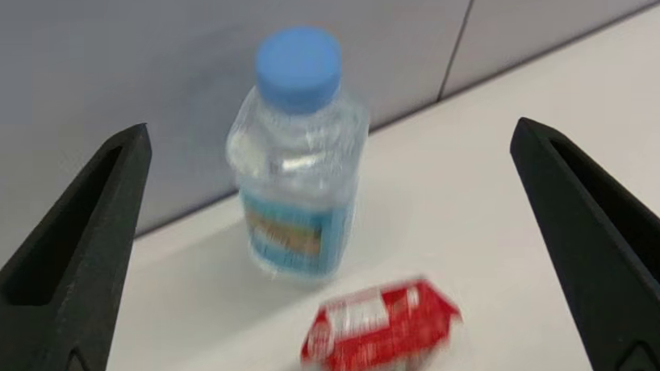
Estimate how far point [370, 37] lies from point [19, 147] in the physical scene. (in millimetres)
Answer:
Close to 194 mm.
What depth does the camera see point [347, 57] at in millimetres?
Answer:
About 306 mm from the camera.
Which is the more faraway one, point [370, 37] or point [371, 195]?
Answer:
That would be point [371, 195].
